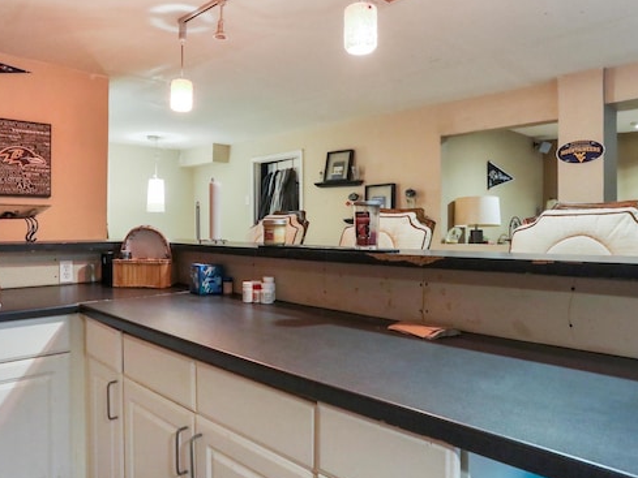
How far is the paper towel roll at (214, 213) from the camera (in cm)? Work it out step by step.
Edges: (214, 177), (214, 241)
Actual size ≈ 29.6 cm
Apparent size = 241 - 177 = 64 px
Focal length ≈ 470 px
Distance = focal length * actual size / apparent size = 470 * 29.6 / 64 = 217.4 cm
